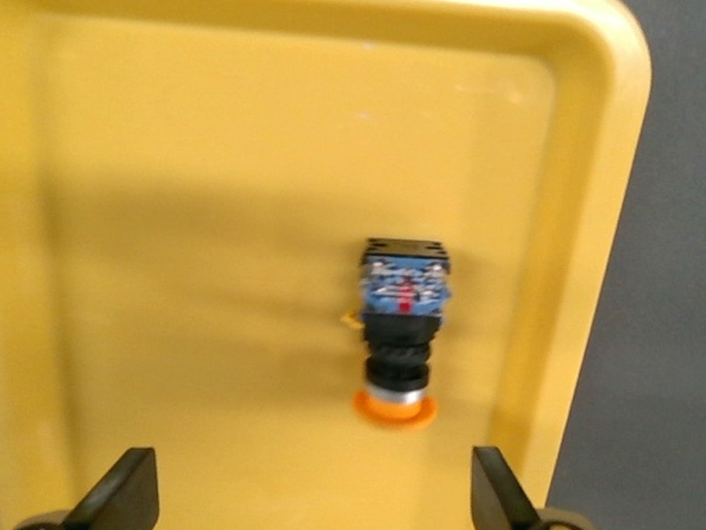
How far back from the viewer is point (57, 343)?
0.25 metres

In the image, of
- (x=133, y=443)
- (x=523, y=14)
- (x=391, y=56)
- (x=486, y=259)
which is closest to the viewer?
(x=523, y=14)

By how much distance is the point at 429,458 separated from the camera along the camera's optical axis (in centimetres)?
26.9

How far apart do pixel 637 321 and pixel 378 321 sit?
0.12 m

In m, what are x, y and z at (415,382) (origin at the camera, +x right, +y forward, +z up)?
(0.026, 0.224, -0.049)

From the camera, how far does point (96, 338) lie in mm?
254

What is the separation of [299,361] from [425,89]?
13.5cm

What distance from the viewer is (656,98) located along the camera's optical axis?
0.22 metres

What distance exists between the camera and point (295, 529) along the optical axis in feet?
0.94

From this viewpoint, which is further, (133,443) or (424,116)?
(133,443)

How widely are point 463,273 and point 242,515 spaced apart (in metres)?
0.18

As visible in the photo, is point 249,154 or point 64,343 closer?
point 249,154

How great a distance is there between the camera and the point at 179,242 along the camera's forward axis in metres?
0.24

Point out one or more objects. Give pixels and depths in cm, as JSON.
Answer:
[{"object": "yellow tray", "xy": [197, 220], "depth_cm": 23.5}, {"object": "yellow button", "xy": [402, 331], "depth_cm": 21.5}]

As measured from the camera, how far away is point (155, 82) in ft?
0.71

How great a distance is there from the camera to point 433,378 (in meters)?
0.26

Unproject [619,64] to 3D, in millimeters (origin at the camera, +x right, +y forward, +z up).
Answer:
(92, 188, 70)
